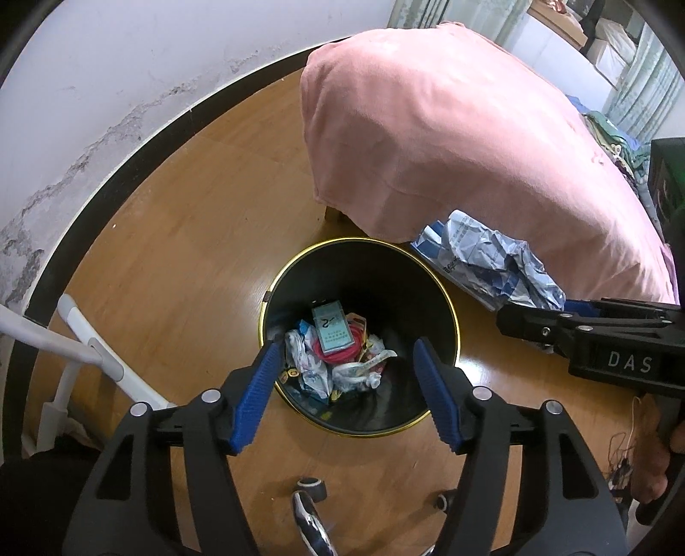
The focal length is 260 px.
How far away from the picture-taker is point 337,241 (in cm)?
32.8

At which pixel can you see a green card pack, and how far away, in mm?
(331, 331), 444 mm

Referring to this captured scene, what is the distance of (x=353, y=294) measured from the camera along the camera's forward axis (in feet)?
1.525

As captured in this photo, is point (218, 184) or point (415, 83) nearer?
point (415, 83)

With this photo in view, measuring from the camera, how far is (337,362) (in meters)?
0.431

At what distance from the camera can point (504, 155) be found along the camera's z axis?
0.247 meters

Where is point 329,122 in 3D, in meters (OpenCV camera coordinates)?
(-0.020, -0.226, 0.332)

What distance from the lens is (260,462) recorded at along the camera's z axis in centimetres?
39.8

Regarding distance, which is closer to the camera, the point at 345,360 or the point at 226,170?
the point at 345,360

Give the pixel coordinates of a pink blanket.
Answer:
(448, 141)

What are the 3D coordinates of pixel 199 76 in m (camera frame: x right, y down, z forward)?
(-0.462, -0.650, 0.559)

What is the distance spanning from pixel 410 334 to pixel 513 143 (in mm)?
337

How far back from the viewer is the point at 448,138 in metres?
0.259

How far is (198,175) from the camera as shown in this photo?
631 mm

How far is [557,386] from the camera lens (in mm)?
557

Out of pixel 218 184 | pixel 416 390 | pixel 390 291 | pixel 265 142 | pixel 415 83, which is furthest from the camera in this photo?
pixel 265 142

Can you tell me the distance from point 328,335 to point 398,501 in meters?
0.411

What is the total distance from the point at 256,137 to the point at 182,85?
1.061 ft

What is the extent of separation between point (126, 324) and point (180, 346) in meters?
0.157
